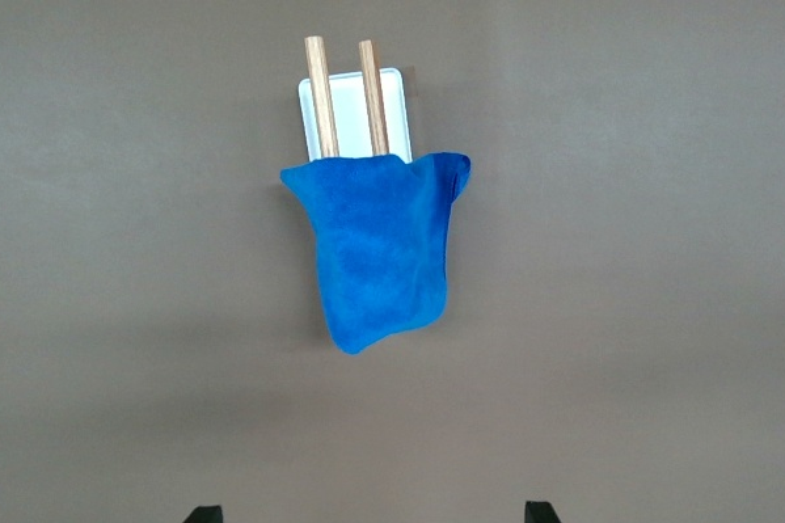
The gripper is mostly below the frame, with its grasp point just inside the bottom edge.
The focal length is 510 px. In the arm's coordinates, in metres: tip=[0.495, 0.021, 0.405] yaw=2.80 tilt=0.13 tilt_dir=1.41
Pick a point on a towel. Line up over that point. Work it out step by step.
Towel: pixel (380, 210)
Where the gripper would land: (389, 318)
Error right in the picture: about -0.005 m
Error up in the picture: about 0.094 m
Picture right, in the arm's axes = (cos(yaw), sin(yaw)) = (cos(2.80), sin(2.80)) = (-0.942, 0.335)
Picture up, in the arm's axes = (-sin(yaw), cos(yaw)) = (-0.335, -0.942)
Move = error right * picture right + error up * picture up = -0.005 * (-0.942, 0.335) + 0.094 * (-0.335, -0.942) = (-0.027, -0.090) m
Goal = tip + move = (0.495, 0.021) + (-0.027, -0.090) = (0.468, -0.069) m
Distance to move = sqrt((-0.027)^2 + (-0.090)^2) = 0.094 m
Lined up already (within 0.02 m)? 0.094 >= 0.02, so no
